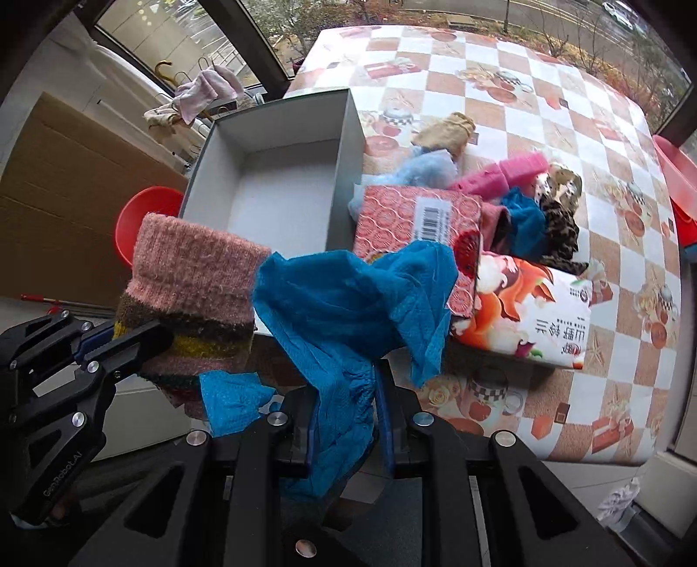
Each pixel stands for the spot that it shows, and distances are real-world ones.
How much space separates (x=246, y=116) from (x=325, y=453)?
0.389 m

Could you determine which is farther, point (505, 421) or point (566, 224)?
point (505, 421)

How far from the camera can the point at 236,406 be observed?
0.092 metres

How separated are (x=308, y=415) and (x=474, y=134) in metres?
0.393

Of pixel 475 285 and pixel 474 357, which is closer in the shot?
pixel 475 285

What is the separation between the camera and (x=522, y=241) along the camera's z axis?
0.744ft

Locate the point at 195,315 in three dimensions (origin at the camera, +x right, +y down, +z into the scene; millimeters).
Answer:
(-82, 9, 125)

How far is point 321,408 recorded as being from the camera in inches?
3.52

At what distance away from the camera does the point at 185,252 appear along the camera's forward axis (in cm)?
11.2

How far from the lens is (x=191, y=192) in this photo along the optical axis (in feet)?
0.923

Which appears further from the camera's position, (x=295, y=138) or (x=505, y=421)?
(x=295, y=138)

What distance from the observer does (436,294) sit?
0.095 metres

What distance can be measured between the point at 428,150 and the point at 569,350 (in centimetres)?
26.0

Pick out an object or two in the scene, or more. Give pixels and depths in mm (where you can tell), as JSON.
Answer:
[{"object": "checked table", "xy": [566, 131]}, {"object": "crumpled blue cloth", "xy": [349, 301], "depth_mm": 95}, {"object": "printed white carton", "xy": [531, 314], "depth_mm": 203}, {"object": "sock", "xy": [196, 288], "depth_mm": 120}, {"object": "pink patterned carton", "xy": [418, 218], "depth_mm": 153}]

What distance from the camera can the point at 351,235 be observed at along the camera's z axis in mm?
299

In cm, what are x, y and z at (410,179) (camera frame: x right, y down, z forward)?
(6.2, -12.7, 26.1)

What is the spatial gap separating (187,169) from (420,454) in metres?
1.623

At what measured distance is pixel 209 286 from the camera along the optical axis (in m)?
0.125
